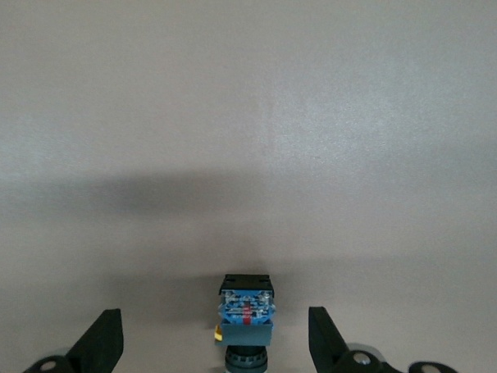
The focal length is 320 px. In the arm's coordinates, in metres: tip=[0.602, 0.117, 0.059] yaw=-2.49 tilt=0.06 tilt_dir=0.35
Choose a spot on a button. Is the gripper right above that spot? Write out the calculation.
Button: pixel (248, 328)
Where the gripper would land: (222, 286)
Offset right in the image ≈ 0.017 m
Offset up in the image ≈ -0.023 m
Image right, in the arm's axes = (cos(yaw), sin(yaw)) = (cos(-2.49), sin(-2.49)) = (-0.795, -0.606)
Image up, in the arm's axes = (-sin(yaw), cos(yaw)) = (0.606, -0.795)
Move = offset right × image right + offset up × image up = 0.017 × (-0.795, -0.606) + (-0.023) × (0.606, -0.795) = (-0.027, 0.008) m
Goal = tip + move = (0.602, 0.117) + (-0.027, 0.008) = (0.575, 0.125) m
Length of the move = √((-0.027)² + 0.008²) = 0.028 m
Lined up (within 0.02 m)? 0.028 ≥ 0.02, so no
